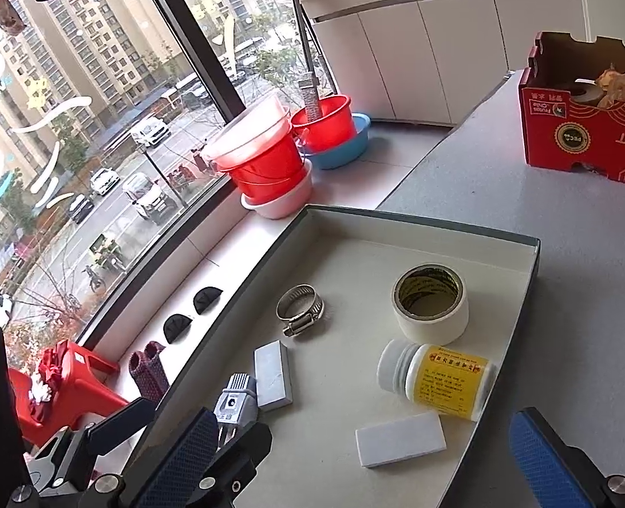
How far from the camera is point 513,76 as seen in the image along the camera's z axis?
17.57 inches

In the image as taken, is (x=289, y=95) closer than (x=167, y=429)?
No

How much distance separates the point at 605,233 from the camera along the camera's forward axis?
20.8 centimetres

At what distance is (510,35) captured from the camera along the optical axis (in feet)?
2.714

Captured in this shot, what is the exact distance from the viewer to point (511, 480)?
0.443 ft

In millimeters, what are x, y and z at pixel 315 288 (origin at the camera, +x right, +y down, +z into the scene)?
(3, 28, 288)

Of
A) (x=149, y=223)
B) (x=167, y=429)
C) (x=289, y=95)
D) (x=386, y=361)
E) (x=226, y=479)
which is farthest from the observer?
(x=289, y=95)

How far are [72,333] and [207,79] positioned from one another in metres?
1.201

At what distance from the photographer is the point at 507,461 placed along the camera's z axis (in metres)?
0.143

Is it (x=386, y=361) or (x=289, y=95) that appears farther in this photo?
(x=289, y=95)

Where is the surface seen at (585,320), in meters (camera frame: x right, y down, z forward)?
(0.174, 0.037, 0.174)

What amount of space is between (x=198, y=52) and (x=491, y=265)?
1454 millimetres

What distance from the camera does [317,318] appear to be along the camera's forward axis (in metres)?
0.260

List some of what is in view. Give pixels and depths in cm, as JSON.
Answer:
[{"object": "metal hose clamp", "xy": [301, 309], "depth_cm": 27.5}, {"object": "grey plug", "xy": [234, 406], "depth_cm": 22.1}, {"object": "shallow grey tray", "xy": [531, 283], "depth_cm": 18.5}, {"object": "cream tape roll", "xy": [431, 303], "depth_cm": 22.8}, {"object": "grey block", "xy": [272, 374], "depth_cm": 23.3}, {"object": "white block", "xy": [400, 437], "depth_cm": 16.8}]

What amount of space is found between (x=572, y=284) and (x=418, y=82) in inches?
51.04

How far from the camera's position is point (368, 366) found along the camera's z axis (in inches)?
8.60

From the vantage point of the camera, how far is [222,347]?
0.889 ft

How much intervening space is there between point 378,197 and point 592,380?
1.143 m
